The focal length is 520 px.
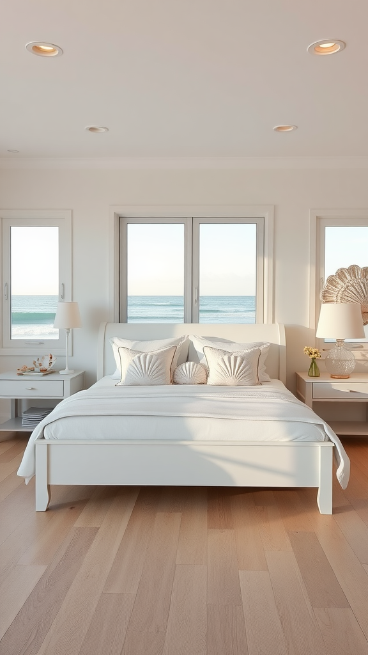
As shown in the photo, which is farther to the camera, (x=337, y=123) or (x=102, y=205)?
(x=102, y=205)

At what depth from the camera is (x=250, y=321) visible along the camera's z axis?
514 cm

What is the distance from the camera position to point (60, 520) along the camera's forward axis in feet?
9.68

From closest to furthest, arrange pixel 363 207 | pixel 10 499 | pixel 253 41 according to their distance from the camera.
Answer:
1. pixel 253 41
2. pixel 10 499
3. pixel 363 207

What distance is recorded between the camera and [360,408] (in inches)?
196

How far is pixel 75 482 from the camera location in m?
3.10

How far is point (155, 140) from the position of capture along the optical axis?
4359mm

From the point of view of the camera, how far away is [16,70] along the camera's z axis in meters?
3.04

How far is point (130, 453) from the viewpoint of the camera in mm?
3074

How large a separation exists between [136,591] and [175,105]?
299 cm

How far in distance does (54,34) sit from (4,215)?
2.68m

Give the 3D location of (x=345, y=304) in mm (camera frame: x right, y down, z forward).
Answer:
(1389, -195, 4453)

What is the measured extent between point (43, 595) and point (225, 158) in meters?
3.96

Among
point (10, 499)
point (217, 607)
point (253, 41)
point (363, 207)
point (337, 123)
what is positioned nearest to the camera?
point (217, 607)

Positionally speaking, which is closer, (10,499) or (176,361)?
(10,499)

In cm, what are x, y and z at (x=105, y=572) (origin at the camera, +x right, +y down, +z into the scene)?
(-36, 112, 236)

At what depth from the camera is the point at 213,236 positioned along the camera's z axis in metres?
5.13

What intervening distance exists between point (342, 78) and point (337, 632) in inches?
114

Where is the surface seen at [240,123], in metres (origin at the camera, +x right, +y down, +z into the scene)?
(0.43, -1.55, 3.92)

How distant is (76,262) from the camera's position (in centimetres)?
507

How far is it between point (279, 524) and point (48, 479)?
1378 millimetres

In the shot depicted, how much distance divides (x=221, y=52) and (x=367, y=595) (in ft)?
9.02

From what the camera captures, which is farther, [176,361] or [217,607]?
[176,361]
